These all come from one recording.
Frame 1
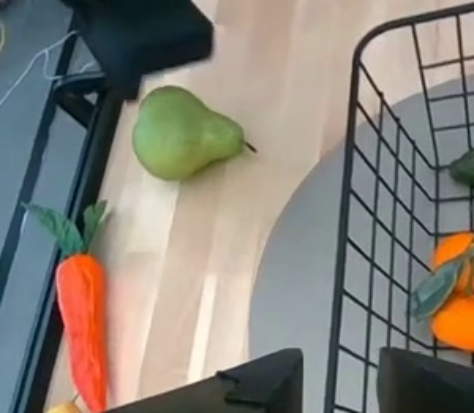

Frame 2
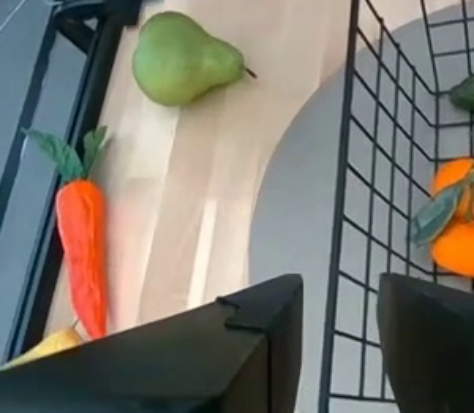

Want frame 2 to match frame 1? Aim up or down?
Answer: up
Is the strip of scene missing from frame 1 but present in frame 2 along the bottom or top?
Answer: bottom
